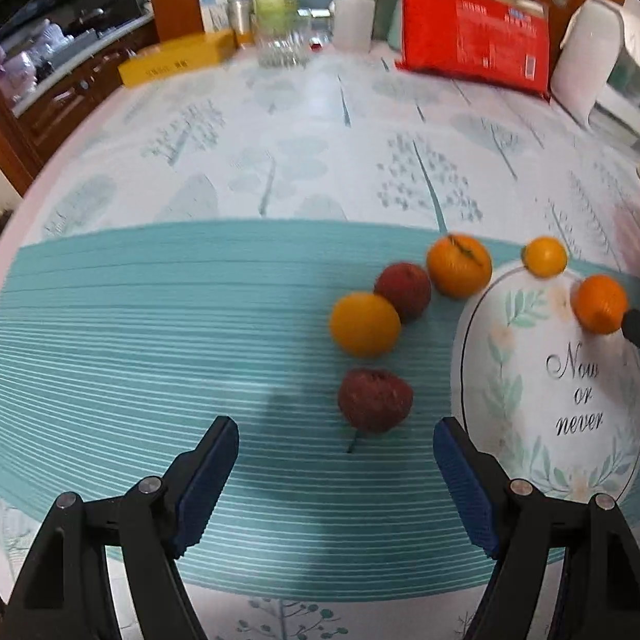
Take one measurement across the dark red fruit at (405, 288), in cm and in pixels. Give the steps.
True size ~ 3.0 cm
Opposite edges: (386, 268), (425, 309)
Apparent size = sqrt((425 - 386)**2 + (309 - 268)**2) = 57 px
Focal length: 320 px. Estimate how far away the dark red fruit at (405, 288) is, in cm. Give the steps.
Depth = focal length * true size / apparent size = 320 * 3.0 / 57 = 16.8 cm
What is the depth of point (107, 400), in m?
0.153
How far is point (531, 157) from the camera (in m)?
0.259
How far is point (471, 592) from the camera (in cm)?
12.2
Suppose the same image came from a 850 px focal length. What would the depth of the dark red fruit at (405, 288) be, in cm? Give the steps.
Depth = focal length * true size / apparent size = 850 * 3.0 / 57 = 44.7 cm
